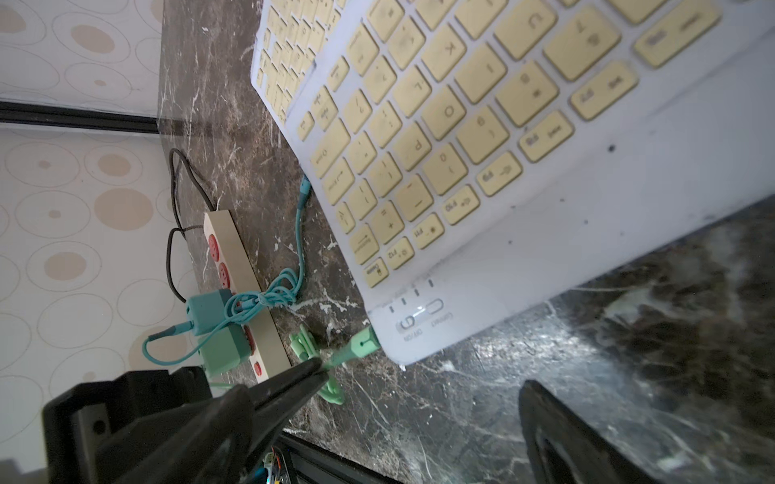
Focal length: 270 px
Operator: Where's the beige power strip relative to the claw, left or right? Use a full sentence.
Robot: Measured against the claw, the beige power strip lies left.
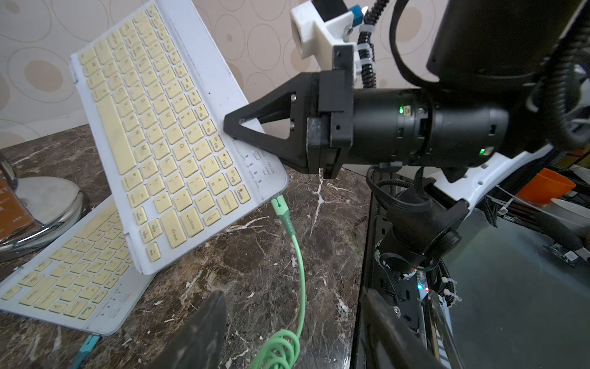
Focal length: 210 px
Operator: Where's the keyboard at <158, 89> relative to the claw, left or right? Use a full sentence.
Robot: Measured against the claw, the keyboard at <158, 89> lies left.
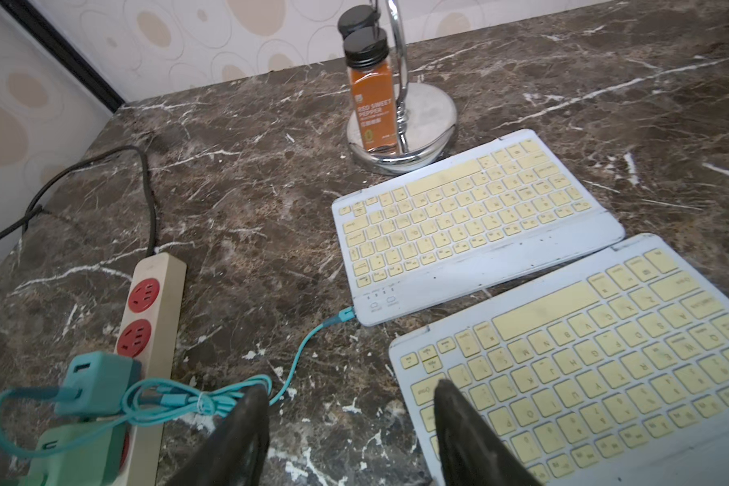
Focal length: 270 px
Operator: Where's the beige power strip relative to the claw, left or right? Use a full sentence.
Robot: Measured against the claw, the beige power strip lies left.
